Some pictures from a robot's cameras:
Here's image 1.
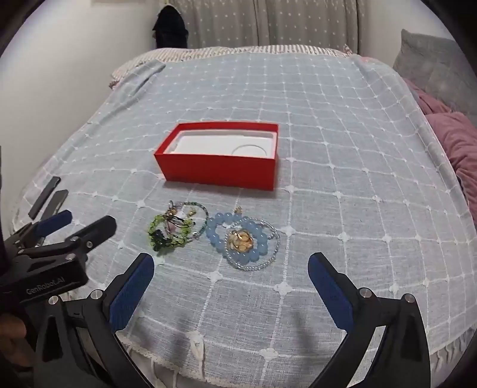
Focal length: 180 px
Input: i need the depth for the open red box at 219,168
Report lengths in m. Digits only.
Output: 0.248
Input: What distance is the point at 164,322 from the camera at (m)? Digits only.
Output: 0.147
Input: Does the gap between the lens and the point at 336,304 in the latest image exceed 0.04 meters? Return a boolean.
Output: true
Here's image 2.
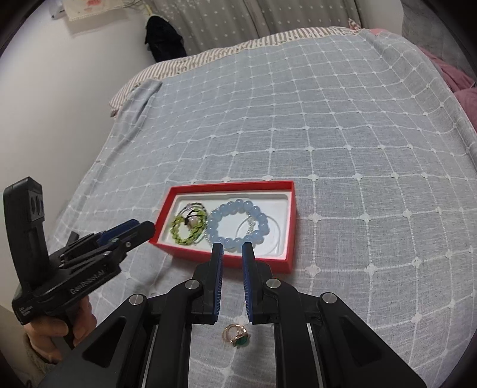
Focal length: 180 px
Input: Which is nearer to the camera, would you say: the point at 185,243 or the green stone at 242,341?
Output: green stone at 242,341
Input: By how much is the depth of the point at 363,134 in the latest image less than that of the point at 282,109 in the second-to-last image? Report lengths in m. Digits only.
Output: 0.175
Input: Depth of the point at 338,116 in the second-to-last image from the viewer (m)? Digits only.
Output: 0.407
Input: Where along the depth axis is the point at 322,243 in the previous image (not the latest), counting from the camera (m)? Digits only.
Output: 0.192
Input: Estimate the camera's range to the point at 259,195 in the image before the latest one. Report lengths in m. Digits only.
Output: 0.253
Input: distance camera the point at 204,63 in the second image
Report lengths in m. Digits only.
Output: 0.706
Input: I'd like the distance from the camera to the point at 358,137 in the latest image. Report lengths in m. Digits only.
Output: 0.273
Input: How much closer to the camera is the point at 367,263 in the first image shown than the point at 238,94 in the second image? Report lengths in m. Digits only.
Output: 0.390
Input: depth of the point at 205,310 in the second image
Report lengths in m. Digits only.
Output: 0.065
